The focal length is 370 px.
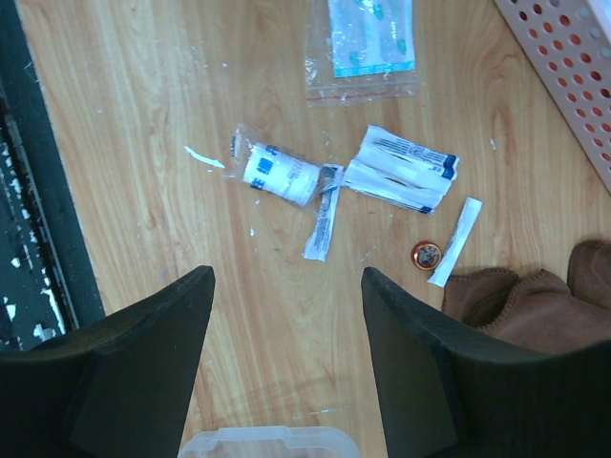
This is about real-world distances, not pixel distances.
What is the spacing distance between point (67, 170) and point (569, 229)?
437 mm

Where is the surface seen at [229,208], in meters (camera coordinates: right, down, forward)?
(-0.061, -0.015, 0.309)

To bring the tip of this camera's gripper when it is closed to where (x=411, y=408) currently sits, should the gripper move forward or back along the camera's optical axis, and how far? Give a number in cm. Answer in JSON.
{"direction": "back", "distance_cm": 6.5}

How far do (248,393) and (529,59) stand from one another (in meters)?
0.381

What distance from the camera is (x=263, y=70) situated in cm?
28.8

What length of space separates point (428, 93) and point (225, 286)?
0.235 metres

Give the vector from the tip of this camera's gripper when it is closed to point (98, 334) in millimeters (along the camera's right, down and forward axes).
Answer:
(-38, 4, -69)

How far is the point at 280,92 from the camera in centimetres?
29.2

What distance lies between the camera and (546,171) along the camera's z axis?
0.324 m

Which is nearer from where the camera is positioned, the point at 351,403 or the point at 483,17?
the point at 483,17

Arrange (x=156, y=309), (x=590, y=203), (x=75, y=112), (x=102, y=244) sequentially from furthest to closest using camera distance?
(x=590, y=203)
(x=102, y=244)
(x=75, y=112)
(x=156, y=309)

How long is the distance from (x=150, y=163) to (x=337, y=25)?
0.182 meters

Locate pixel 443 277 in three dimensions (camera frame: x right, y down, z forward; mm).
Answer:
(126, 46, 333)

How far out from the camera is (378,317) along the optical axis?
118mm

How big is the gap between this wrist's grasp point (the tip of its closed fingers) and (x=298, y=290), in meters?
0.184

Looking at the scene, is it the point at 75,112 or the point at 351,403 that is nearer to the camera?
the point at 75,112

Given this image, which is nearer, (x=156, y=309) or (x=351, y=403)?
(x=156, y=309)

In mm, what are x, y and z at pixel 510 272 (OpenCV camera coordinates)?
(188, 42, 335)

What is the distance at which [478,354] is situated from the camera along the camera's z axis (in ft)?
0.211

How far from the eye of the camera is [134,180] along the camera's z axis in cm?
29.8

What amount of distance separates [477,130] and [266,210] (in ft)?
0.624

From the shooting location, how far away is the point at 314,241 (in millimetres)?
315

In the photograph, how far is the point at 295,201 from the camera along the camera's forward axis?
0.946ft

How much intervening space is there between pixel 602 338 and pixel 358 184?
264mm

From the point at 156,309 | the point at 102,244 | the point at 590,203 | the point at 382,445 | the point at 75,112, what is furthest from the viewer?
the point at 382,445

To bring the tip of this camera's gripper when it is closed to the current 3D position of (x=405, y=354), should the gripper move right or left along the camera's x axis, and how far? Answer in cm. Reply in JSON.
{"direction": "right", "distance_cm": 3.1}

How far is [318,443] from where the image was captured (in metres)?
0.301
